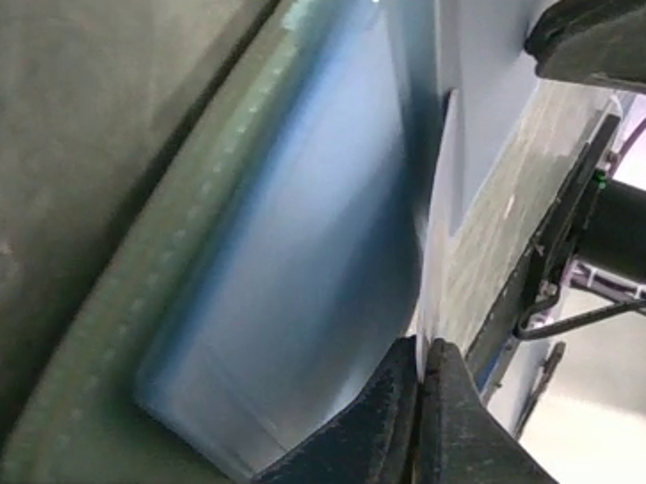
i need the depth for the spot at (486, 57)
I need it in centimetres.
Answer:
about 14.9 cm
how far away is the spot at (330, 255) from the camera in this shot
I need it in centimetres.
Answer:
about 11.8 cm
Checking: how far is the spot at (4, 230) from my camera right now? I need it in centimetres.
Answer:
about 7.5 cm
